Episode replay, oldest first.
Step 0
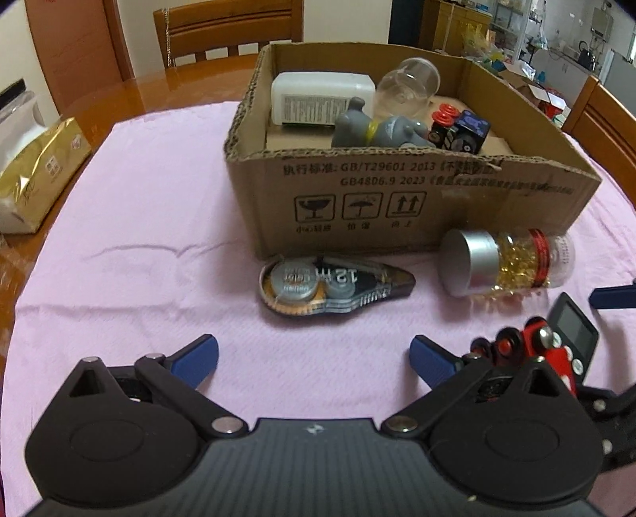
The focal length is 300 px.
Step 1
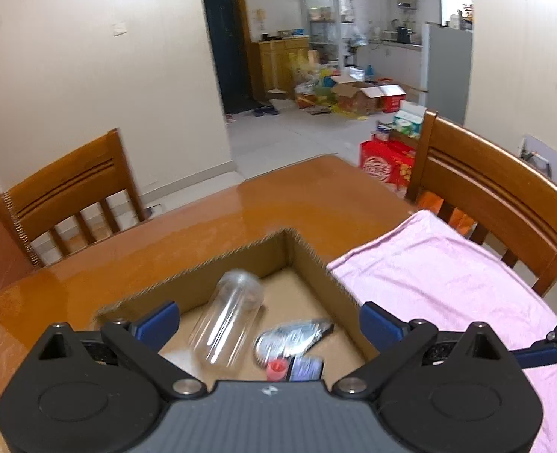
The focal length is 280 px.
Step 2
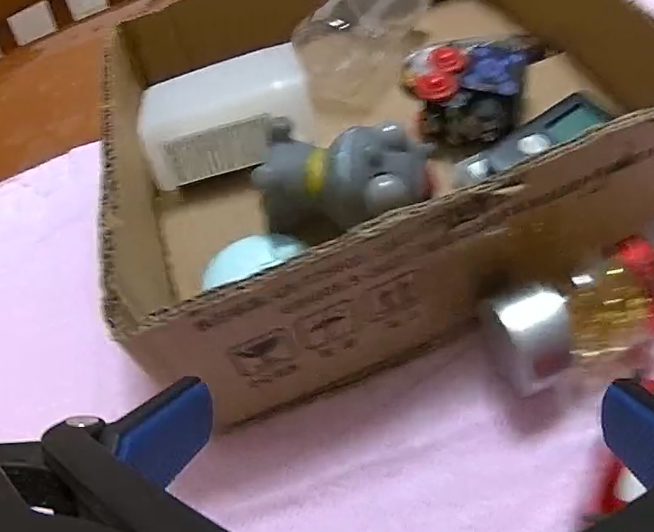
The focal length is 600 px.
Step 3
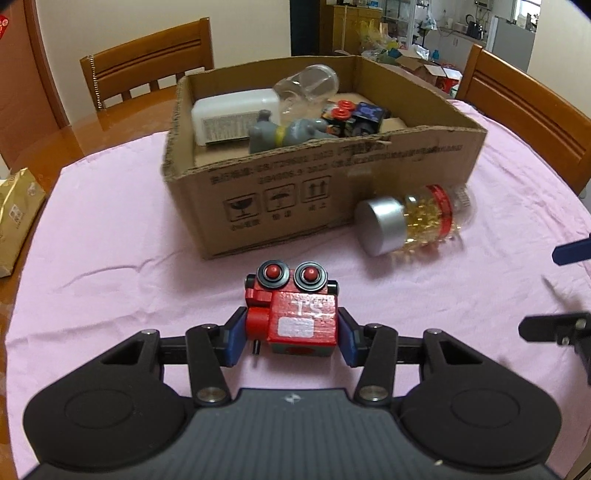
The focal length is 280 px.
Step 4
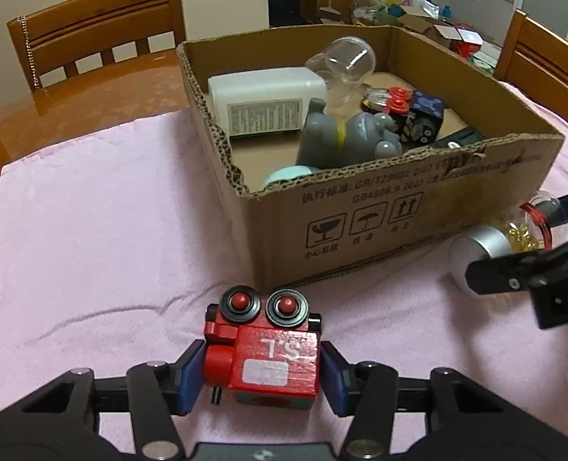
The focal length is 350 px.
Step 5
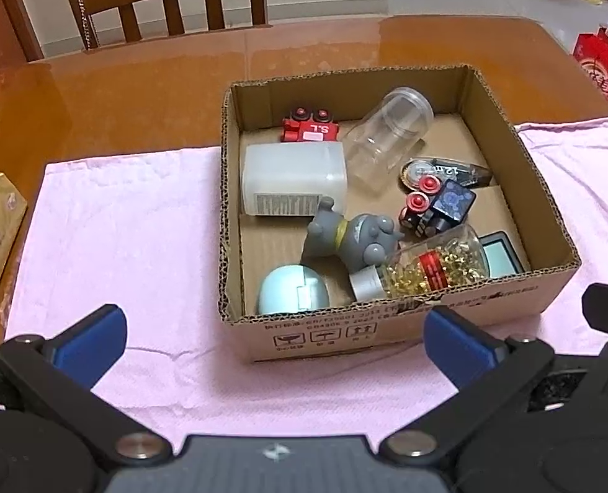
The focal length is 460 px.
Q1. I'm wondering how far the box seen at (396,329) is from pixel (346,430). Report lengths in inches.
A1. Approximately 3.1 inches.

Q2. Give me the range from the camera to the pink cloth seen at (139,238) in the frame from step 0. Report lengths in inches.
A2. Depth: 7.4 inches.

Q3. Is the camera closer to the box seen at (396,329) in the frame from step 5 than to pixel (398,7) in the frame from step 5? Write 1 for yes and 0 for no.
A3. 1

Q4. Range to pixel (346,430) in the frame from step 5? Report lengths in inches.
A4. Maybe 12.0 inches.

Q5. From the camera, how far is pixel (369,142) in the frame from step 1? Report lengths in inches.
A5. About 64.0 inches.

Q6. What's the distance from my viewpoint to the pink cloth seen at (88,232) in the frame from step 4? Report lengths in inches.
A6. It's 8.5 inches away.

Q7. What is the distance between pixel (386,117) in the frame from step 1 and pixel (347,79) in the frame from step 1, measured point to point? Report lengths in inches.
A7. I'd say 25.5 inches.

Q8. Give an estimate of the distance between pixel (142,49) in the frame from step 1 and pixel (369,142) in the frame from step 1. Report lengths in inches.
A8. approx 60.4 inches

